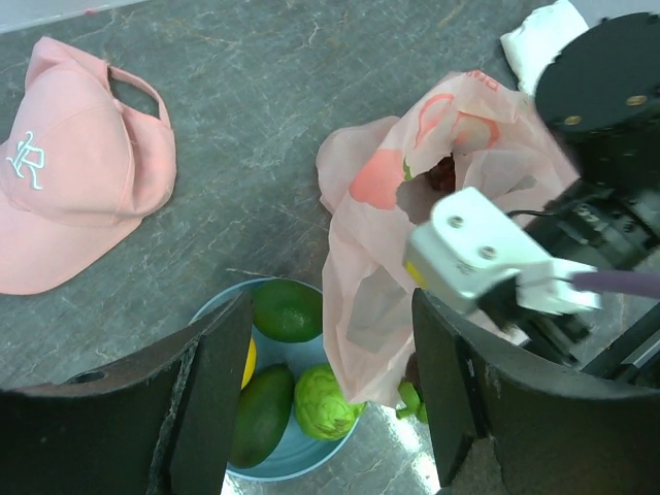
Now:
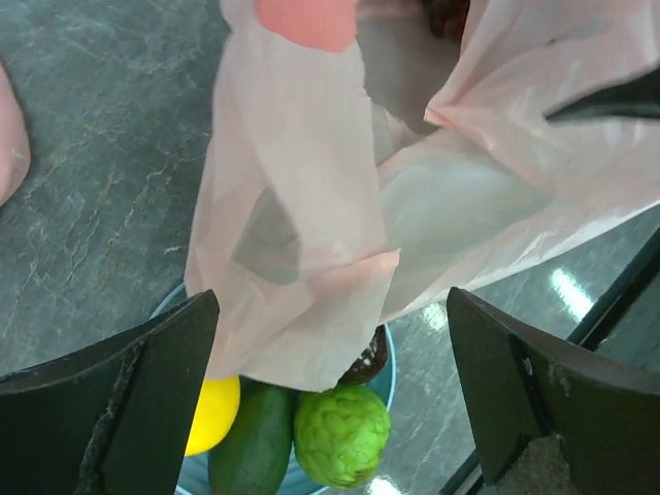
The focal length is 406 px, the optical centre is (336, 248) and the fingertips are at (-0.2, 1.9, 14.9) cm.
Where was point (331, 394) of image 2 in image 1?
[323, 365]
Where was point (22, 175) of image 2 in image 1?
[163, 203]
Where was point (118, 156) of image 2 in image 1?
[218, 206]
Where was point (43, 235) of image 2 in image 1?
[159, 241]
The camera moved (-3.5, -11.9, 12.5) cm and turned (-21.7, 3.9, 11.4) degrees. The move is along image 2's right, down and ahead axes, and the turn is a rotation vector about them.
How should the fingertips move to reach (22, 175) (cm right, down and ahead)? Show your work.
Match in image 1: (163, 203)
Lens distortion: small
Corrected for the turn = (163, 203) rotated by (21.7, -3.9, -11.4) degrees = (85, 74)
Disparity in y = 74 - 175 = -101 px
Pixels from centre = 74 - 248 = -174 px
Depth = (focal length * move down - pixels from centre * move ahead) / disparity = (406 * (-11.9) - (-174) * 12.5) / (-101) = (-4831.4 - (-2175)) / (-101) = -2656.4 / (-101) = 26.3 cm
Right of the camera ≈ -20.7 cm
Down from the camera ≈ -4.8 cm
Offset = (right, down, depth) - fingertips = (-20.7, -4.8, 26.3) - (-0.2, 1.9, 14.9) = (-20.5, -6.7, 11.4) cm
Would closing now pinch that exact spot? no
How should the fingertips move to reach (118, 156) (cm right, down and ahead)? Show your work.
Match in image 1: (218, 206)
Lens distortion: small
Corrected for the turn = (218, 206) rotated by (21.7, -3.9, -11.4) degrees = (149, 66)
Disparity in y = 66 - 156 = -90 px
Pixels from centre = 66 - 248 = -182 px
Depth = (focal length * move down - pixels from centre * move ahead) / disparity = (406 * (-11.9) - (-182) * 12.5) / (-90) = (-4831.4 - (-2275)) / (-90) = -2556.4 / (-90) = 28.4 cm
Right of the camera ≈ -15.5 cm
Down from the camera ≈ -6.5 cm
Offset = (right, down, depth) - fingertips = (-15.5, -6.5, 28.4) - (-0.2, 1.9, 14.9) = (-15.3, -8.4, 13.5) cm
Would closing now pinch that exact spot? no
